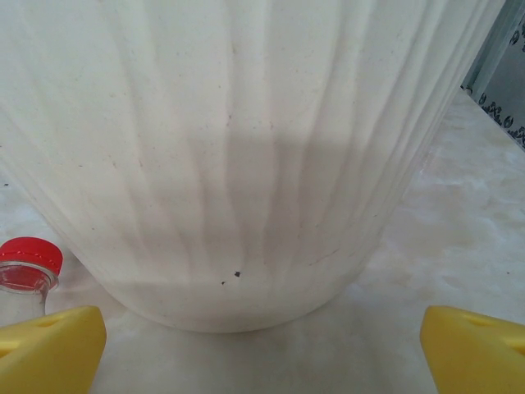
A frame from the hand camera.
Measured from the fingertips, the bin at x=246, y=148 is 0.050 meters away.
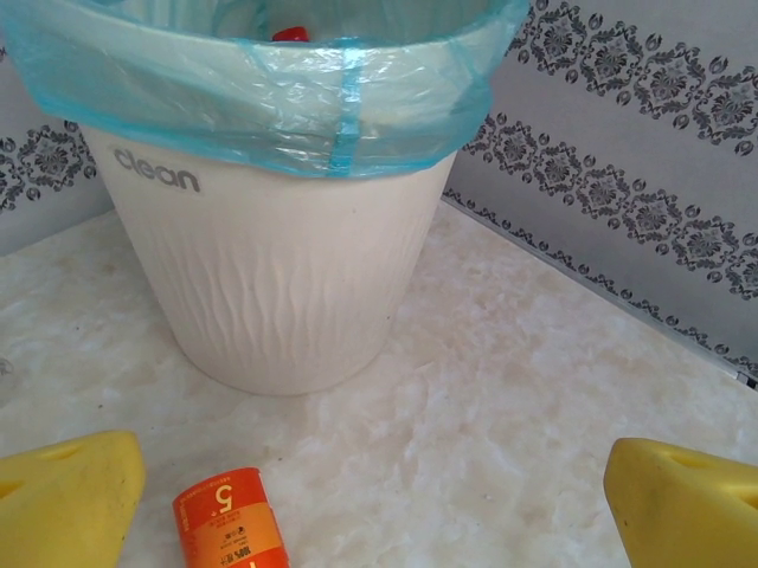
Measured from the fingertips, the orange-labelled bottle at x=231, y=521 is 0.227 meters away.
